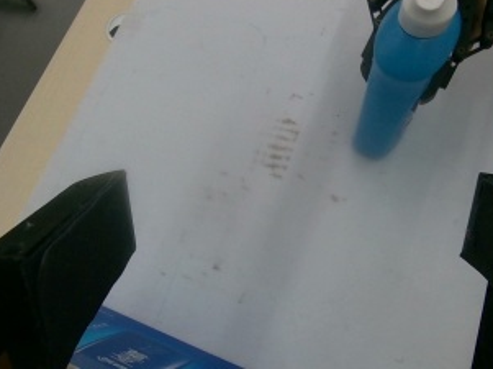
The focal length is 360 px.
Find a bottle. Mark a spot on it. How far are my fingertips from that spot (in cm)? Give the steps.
Where the fingertips would meet: pixel (292, 196), depth ≈ 11.4 cm
Bottle: pixel (416, 35), depth ≈ 22.8 cm
Forward = object depth − fingertip depth = 22.8 − 11.4 = 11.4 cm
Right of the fingertips ≈ 9.0 cm
Down from the fingertips ≈ -9.6 cm
Total distance = √(forward² + right² + down²) = √(11.4² + 9.0² + (-9.6)²) = 17.4 cm
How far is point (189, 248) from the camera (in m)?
0.38
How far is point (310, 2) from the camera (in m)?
0.46
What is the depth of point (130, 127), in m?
0.44
